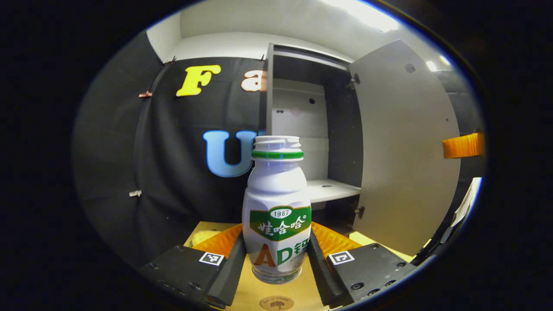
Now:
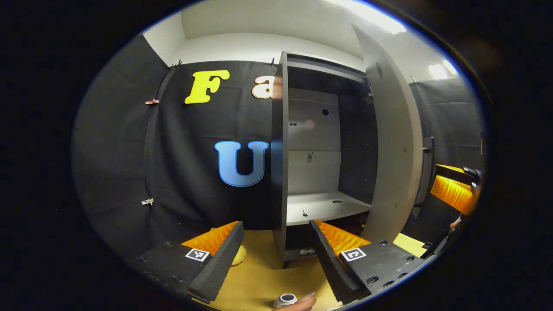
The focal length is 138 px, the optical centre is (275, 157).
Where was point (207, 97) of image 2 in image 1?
[198, 90]
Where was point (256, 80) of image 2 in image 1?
[246, 74]
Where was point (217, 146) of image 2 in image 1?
[205, 135]
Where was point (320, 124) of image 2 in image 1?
[307, 112]
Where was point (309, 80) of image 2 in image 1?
[295, 70]
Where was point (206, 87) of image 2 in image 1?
[198, 81]
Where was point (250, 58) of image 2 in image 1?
[241, 54]
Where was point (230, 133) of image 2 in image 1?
[219, 123]
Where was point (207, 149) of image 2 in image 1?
[196, 139]
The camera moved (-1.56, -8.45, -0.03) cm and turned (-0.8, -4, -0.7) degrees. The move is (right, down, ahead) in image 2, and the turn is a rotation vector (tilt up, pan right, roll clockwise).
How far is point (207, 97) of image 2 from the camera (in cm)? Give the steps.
In image 1: (198, 90)
Lens distortion: too large to triangulate
Estimated depth ≈ 74.1 cm
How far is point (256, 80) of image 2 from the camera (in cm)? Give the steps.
In image 1: (246, 74)
Lens distortion: too large to triangulate
Estimated depth ≈ 84.1 cm
